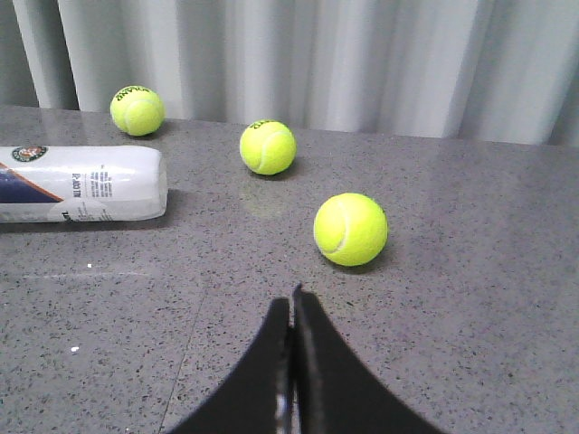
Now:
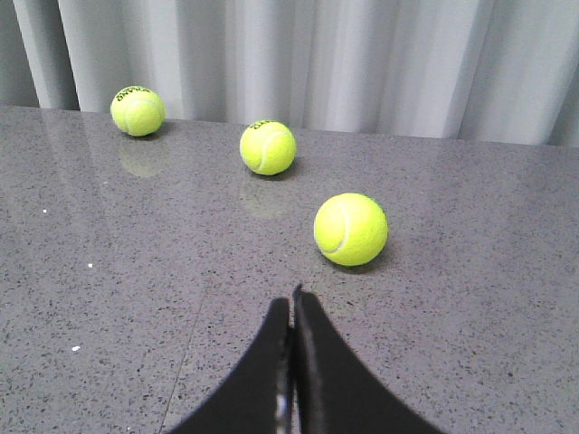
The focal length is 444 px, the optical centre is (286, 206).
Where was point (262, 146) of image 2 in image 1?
[262, 145]
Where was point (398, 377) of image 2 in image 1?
[398, 378]
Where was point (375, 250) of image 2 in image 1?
[375, 250]
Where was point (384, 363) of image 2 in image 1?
[383, 363]
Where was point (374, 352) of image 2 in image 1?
[373, 352]
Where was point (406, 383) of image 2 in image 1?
[406, 384]
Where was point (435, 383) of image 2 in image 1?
[435, 384]
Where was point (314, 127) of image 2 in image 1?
[314, 126]
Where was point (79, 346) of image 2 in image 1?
[78, 347]
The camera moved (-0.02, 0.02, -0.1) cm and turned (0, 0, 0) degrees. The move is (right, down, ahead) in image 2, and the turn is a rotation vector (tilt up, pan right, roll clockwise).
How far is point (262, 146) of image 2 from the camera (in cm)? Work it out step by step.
Match in image 1: (262, 145)
Lens distortion: small
Corrected for the turn = (262, 145) rotated by (0, 0, 0) degrees = (262, 145)
Parallax in y = 145 - 146 = -1 px, too small to triangulate
Depth by eye: about 51.1 cm
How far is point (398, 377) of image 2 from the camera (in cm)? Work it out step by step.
Match in image 1: (398, 378)
Lens distortion: small
Corrected for the turn = (398, 378) rotated by (0, 0, 0) degrees = (398, 378)
Parallax in y = 378 - 377 = 1 px, too small to triangulate
Depth by eye: about 31.6 cm
